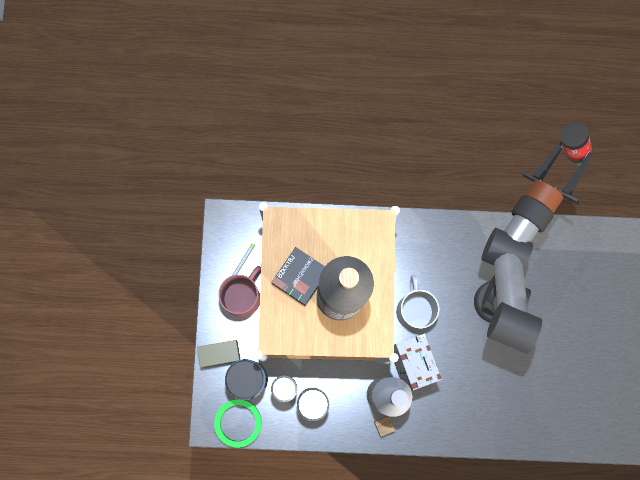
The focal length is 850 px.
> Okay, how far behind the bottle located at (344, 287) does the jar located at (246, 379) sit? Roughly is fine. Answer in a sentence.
Relative to the bottle located at (344, 287), the jar located at (246, 379) is further back by 0.4 meters.
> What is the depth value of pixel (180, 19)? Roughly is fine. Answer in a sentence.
Relative to the camera, pixel (180, 19) sits at a depth of 2.8 meters.
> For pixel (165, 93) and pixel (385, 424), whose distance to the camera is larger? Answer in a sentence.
Of pixel (165, 93) and pixel (385, 424), the more distant from the viewpoint is pixel (165, 93).
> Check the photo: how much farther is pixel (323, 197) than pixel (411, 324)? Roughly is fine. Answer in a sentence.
The offset in depth of pixel (323, 197) relative to pixel (411, 324) is 0.9 meters.
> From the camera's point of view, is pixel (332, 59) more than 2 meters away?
Yes
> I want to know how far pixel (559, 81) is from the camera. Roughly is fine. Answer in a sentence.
In camera coordinates, pixel (559, 81) has a depth of 2.8 meters.
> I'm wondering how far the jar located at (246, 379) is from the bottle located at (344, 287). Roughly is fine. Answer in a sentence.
The distance of the bottle located at (344, 287) from the jar located at (246, 379) is about 0.5 meters.
